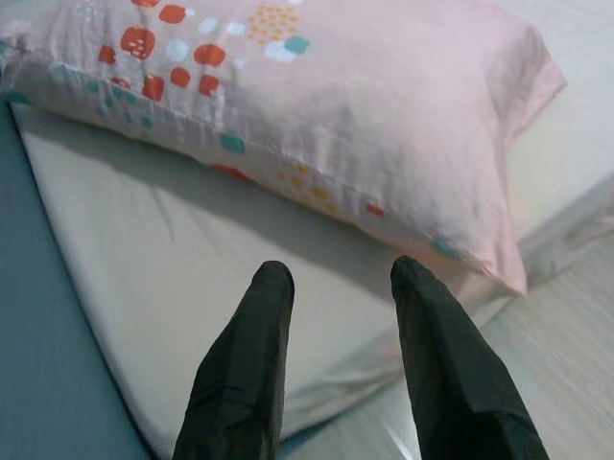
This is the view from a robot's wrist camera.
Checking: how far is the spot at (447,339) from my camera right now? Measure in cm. 7.1cm.
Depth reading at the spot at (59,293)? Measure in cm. 39.7cm.
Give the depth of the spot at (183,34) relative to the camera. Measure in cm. 41.3cm.
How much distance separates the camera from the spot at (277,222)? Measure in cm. 45.6cm.
